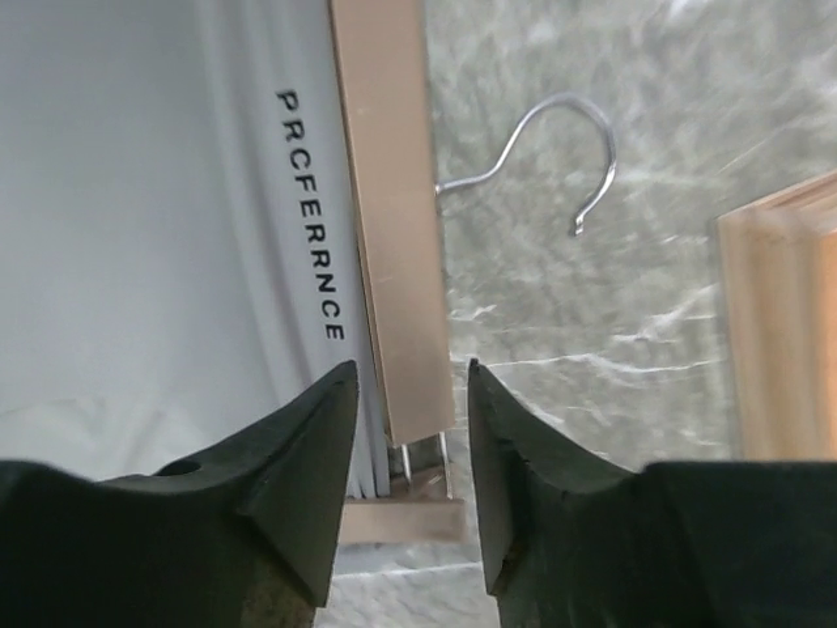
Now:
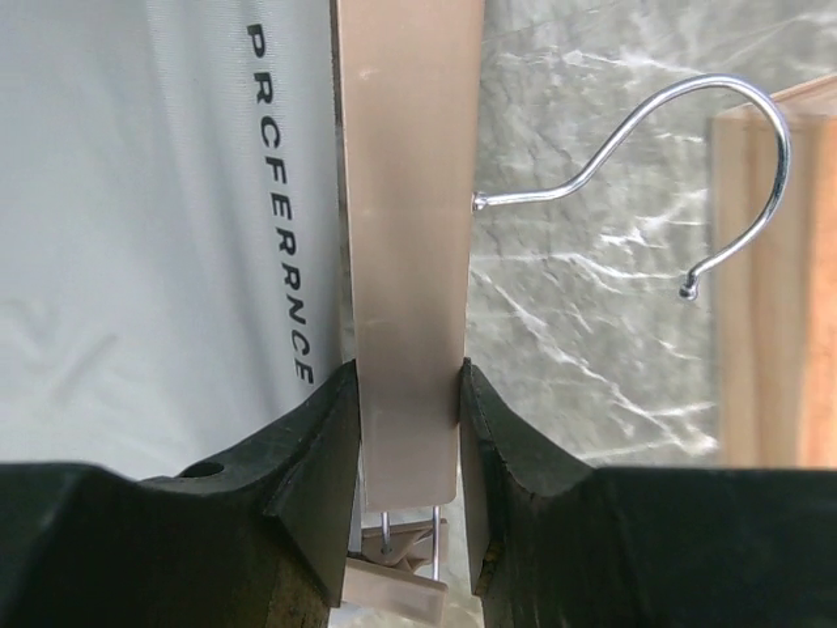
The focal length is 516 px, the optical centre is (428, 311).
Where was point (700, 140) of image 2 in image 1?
[704, 240]
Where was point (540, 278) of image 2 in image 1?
[555, 379]
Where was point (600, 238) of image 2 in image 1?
[612, 338]
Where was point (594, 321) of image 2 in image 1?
[611, 415]
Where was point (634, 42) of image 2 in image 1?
[633, 160]
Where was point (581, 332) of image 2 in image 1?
[599, 426]
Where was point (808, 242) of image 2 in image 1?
[817, 346]
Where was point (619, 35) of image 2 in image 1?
[617, 155]
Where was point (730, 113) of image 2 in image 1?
[732, 215]
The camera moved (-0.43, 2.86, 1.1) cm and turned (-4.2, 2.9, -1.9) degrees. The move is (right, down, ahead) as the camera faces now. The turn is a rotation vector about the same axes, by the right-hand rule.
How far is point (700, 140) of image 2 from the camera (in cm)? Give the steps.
In image 1: (704, 240)
Lens distortion: small
Without the rotation = (704, 240) rotated by (4.2, -2.9, 1.9) degrees = (677, 212)
Disparity in y = 212 - 140 = 72 px
Pixels from centre = 212 - 311 = -99 px
Depth = (focal length * move down - pixels from centre * move ahead) / disparity = (516 * 2.86 - (-99) * 1.1) / 72 = (1475.76 - (-108.9)) / 72 = 1584.66 / 72 = 22.0 cm
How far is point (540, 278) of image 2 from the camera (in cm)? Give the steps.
In image 1: (555, 379)
Lens distortion: small
Without the rotation = (555, 379) rotated by (4.2, -2.9, 1.9) degrees = (525, 344)
Disparity in y = 344 - 278 = 66 px
Pixels from centre = 344 - 311 = 33 px
Depth = (focal length * move down - pixels from centre * move ahead) / disparity = (516 * 2.86 - 33 * 1.1) / 66 = (1475.76 - 36.3) / 66 = 1439.46 / 66 = 21.8 cm
